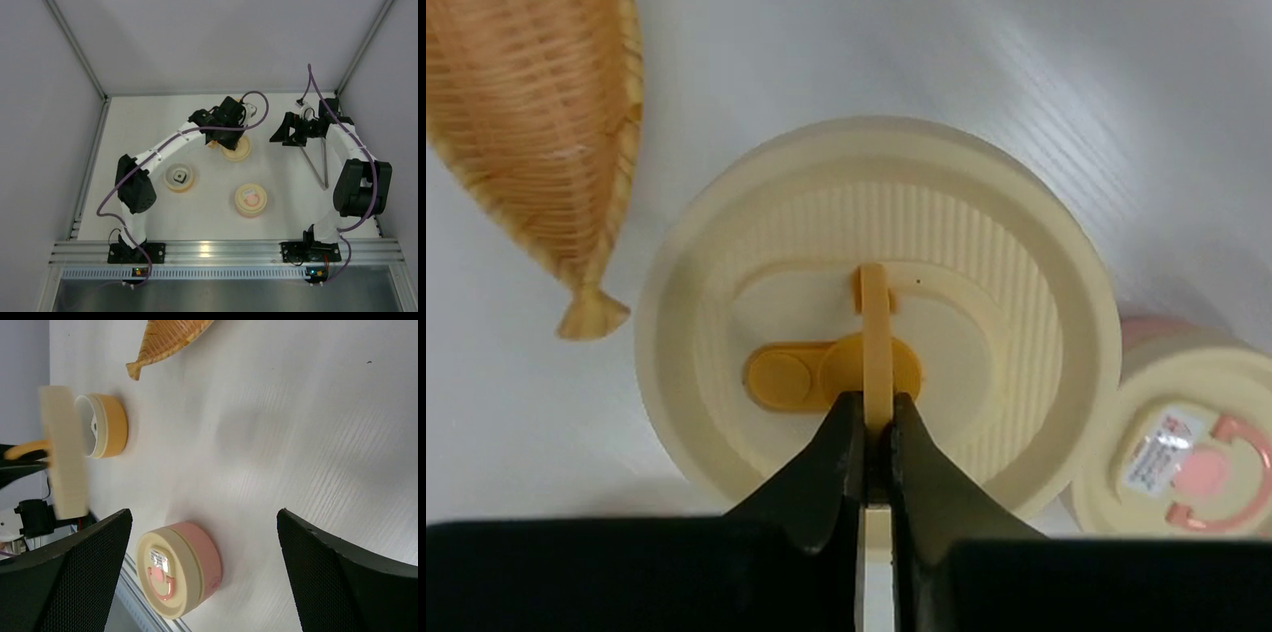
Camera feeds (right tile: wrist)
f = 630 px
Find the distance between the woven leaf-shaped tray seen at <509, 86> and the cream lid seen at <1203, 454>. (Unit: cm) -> 34.5 cm
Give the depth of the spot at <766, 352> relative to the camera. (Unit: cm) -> 14.6 cm
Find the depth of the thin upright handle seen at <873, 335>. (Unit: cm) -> 13.2 cm
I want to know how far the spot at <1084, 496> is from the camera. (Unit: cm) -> 27.2 cm
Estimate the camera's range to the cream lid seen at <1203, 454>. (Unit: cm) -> 26.4 cm
